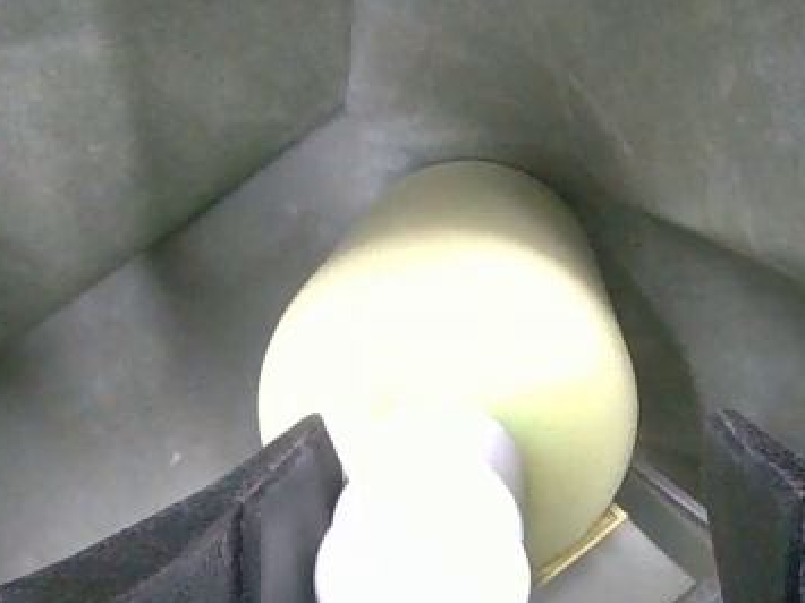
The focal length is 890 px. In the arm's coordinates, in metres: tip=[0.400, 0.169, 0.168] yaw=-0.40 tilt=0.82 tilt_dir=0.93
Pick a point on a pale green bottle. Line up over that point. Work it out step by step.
Pale green bottle: pixel (470, 334)
Going straight down, the gripper lands at: (522, 428)
Offset right in the picture ≈ -0.009 m
Offset up in the picture ≈ 0.016 m
Picture right, in the arm's axes = (cos(yaw), sin(yaw)) = (cos(-0.40), sin(-0.40)) = (0.921, -0.389)
Picture up, in the arm's axes = (-sin(yaw), cos(yaw)) = (0.389, 0.921)
Move = offset right × picture right + offset up × picture up = -0.009 × (0.921, -0.389) + 0.016 × (0.389, 0.921) = (-0.002, 0.018) m
Goal = tip + move = (0.400, 0.169) + (-0.002, 0.018) = (0.398, 0.187) m
Length of the move = √((-0.002)² + 0.018²) = 0.018 m
Lined up already (within 0.02 m)? 0.018 < 0.02, so yes
